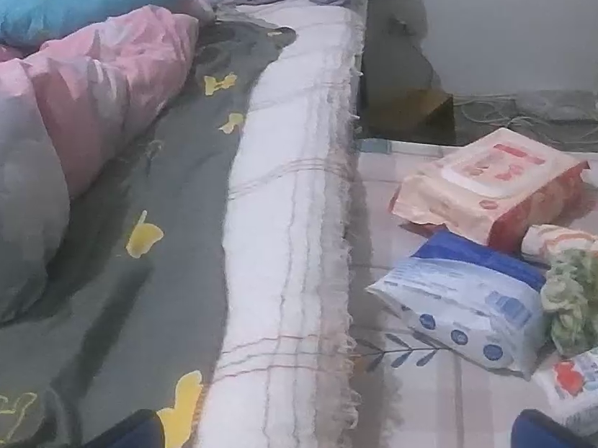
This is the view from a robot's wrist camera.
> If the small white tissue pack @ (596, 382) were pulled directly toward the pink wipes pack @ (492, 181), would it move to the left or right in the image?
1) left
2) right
1
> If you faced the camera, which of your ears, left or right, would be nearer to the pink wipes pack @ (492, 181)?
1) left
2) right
1
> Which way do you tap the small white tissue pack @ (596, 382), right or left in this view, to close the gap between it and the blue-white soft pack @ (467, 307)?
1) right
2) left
2
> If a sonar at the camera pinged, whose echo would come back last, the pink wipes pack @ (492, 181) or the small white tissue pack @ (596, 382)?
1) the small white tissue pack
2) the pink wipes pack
2
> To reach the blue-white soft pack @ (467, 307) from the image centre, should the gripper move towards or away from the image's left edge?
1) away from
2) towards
1
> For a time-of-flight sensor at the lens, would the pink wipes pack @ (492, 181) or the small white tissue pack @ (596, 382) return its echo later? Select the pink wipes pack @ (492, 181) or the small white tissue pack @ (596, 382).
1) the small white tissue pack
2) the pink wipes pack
2
